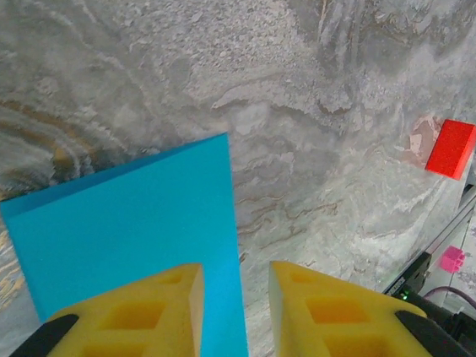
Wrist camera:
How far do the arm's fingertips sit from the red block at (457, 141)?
Around 36.0 centimeters to the red block at (457, 141).
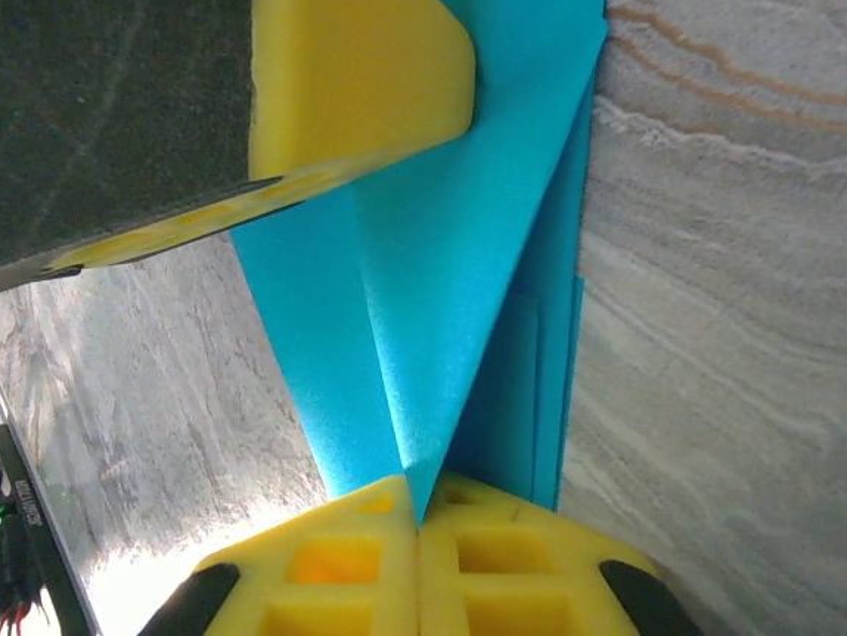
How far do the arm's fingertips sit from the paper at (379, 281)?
Around 3.7 centimeters to the paper at (379, 281).
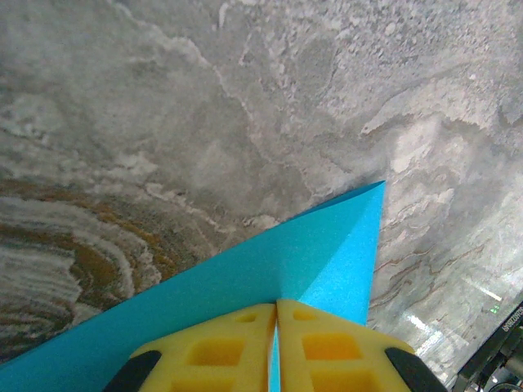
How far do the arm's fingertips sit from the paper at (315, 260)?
Around 2.1 centimeters to the paper at (315, 260).
